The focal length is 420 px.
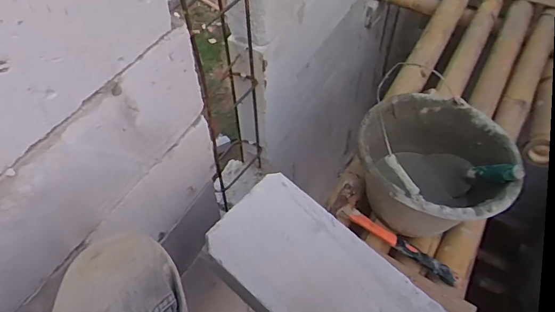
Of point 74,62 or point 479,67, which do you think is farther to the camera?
point 479,67

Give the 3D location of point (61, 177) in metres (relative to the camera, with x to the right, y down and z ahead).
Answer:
(-0.282, 0.027, 0.550)

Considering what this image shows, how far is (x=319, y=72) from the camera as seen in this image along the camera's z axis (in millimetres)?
1321

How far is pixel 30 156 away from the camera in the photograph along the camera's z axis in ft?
1.618

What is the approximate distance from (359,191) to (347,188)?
3.0 centimetres

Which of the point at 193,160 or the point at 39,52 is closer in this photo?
the point at 39,52

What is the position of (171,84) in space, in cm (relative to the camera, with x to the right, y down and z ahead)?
(-17.0, -11.4, 67.4)

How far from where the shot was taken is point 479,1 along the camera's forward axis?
1.232m

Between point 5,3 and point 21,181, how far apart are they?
20.4 centimetres

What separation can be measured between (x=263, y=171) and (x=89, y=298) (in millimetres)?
846

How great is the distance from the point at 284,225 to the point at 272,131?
763mm

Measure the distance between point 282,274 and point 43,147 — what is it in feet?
1.313

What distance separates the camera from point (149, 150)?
27.43 inches

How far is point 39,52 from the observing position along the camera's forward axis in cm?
45.4

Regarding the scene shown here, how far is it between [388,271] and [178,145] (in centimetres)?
42.7

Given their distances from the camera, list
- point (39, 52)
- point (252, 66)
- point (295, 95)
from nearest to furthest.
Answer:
point (39, 52) < point (252, 66) < point (295, 95)

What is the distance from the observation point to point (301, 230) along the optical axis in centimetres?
73.0

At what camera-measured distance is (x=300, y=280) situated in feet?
2.260

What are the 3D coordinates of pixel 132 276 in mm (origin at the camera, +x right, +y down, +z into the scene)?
(-149, 124, 434)

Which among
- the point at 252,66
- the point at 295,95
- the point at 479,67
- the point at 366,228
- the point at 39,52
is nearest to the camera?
the point at 39,52

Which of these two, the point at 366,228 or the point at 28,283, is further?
the point at 366,228

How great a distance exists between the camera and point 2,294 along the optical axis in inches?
21.68

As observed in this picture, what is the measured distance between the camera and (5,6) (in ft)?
1.325
